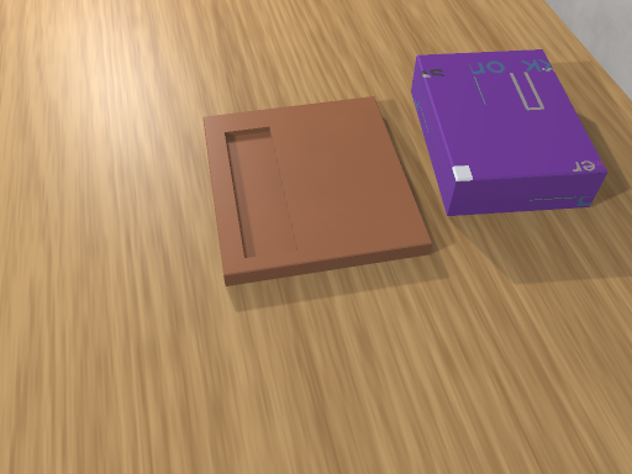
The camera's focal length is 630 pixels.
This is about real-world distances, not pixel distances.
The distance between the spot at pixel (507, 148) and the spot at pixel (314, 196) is 3 inches.
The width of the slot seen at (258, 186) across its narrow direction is 1 inch.
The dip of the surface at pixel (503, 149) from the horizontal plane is 0°.
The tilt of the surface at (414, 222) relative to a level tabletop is 0°.
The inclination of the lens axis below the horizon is 51°.
